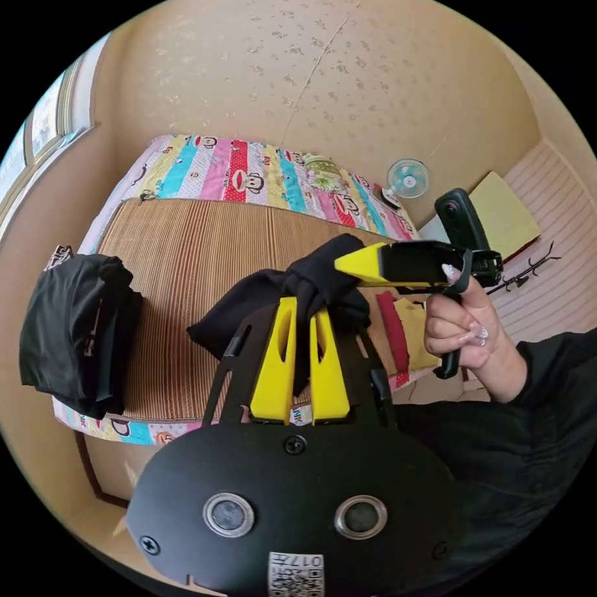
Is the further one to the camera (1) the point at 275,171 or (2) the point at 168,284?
(1) the point at 275,171

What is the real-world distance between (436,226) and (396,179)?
56.02 inches

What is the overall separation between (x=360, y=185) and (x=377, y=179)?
408 millimetres

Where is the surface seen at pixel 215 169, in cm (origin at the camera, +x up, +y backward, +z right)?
(79.4, -91.0, -51.7)

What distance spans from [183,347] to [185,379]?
10.0 centimetres

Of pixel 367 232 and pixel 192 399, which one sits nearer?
pixel 192 399

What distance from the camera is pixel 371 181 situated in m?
1.767

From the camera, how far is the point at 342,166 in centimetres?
156.7

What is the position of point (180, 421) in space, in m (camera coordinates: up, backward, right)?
(-0.362, -0.407, -0.356)

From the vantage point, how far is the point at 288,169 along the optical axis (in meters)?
1.185

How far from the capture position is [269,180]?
103.9 cm

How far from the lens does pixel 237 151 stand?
3.532 ft

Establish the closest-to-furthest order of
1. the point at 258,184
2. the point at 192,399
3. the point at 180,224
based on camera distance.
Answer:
the point at 192,399 < the point at 180,224 < the point at 258,184

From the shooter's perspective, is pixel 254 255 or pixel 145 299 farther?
pixel 254 255

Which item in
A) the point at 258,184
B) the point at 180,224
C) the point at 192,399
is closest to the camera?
the point at 192,399

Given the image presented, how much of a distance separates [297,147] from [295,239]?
1161 mm

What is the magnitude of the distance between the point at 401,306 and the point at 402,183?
1.404 metres

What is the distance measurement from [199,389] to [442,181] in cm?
314.9

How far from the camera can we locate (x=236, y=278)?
0.678m

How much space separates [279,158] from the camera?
121.4 cm

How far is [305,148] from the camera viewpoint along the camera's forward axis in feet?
4.428

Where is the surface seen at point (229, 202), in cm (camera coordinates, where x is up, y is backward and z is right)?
(48.9, -83.0, -35.1)

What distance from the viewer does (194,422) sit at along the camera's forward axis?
1.381 ft
